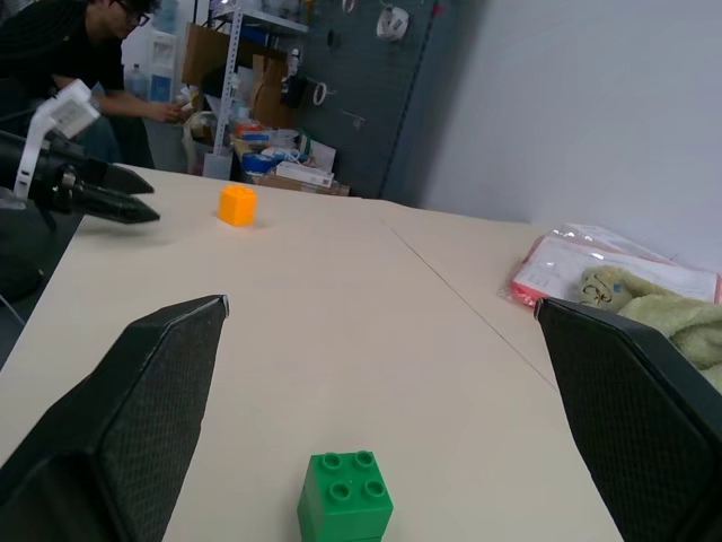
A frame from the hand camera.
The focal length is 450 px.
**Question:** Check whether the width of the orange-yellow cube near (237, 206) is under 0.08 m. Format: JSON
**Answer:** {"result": true}

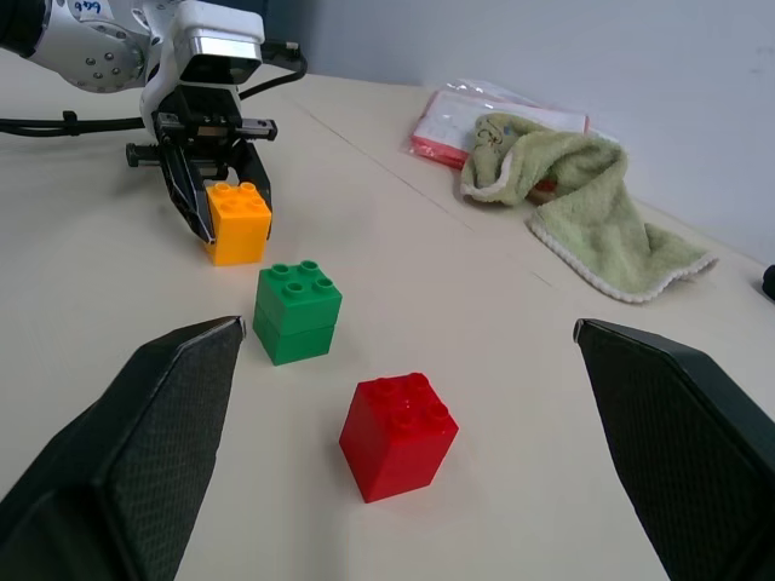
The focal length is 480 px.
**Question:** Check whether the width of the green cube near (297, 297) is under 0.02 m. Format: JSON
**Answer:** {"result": false}

